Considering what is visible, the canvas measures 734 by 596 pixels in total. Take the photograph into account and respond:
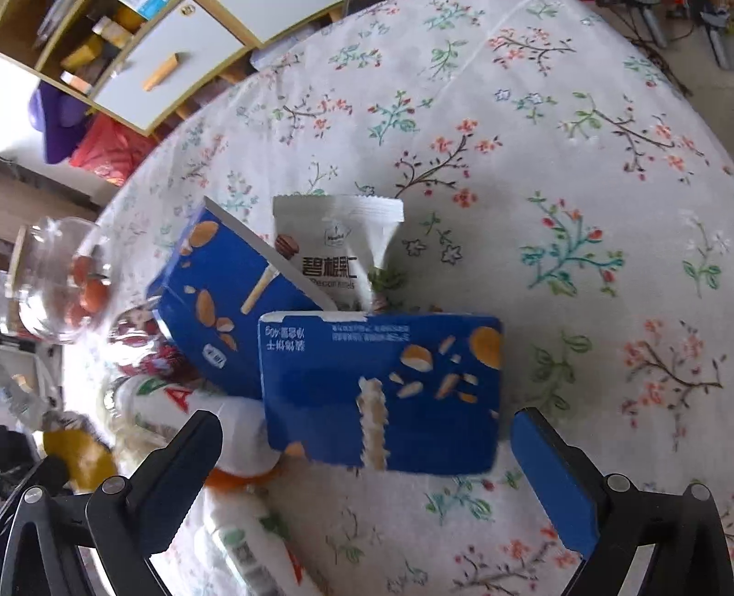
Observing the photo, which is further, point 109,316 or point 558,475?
point 109,316

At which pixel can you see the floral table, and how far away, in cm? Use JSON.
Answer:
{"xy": [573, 191], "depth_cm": 13.5}

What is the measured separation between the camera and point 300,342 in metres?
0.123

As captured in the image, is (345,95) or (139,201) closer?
(345,95)

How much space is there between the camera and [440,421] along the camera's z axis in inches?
4.44

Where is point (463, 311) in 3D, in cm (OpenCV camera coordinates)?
(4.7, 0.2, 15.0)

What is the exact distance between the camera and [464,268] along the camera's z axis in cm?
15.5

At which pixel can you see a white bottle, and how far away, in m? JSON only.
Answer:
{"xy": [238, 429], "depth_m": 0.131}

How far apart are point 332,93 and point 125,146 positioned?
29.56 inches

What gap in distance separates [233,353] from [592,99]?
266 mm

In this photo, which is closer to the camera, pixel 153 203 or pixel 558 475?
pixel 558 475

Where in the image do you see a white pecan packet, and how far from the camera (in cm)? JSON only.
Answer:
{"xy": [340, 247], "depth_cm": 15.3}

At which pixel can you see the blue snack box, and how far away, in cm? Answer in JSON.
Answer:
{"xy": [380, 390], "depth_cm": 11.6}

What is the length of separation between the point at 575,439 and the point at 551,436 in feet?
0.167

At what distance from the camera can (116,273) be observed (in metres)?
0.293

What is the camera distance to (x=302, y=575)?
128 mm

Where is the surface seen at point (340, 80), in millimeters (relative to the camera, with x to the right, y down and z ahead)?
(-22, -190, 215)

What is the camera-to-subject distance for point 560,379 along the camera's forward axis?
123 mm

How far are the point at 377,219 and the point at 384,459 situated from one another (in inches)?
4.22

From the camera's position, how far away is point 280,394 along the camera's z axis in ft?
0.414

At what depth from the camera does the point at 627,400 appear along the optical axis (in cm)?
10.6
